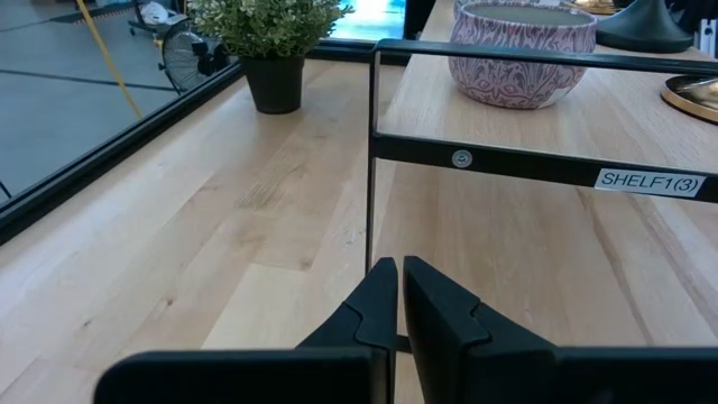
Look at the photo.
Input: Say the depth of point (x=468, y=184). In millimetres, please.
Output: Close to 384 mm.
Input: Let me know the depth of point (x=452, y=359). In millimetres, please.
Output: Close to 63 mm.
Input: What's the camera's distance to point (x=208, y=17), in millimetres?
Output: The depth is 397 mm.
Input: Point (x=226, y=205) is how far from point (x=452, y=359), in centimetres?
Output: Roughly 32.0 cm in a straight line.
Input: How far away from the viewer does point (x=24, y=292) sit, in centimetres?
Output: Looks like 26.1 cm.
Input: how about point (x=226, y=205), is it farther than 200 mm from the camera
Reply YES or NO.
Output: YES
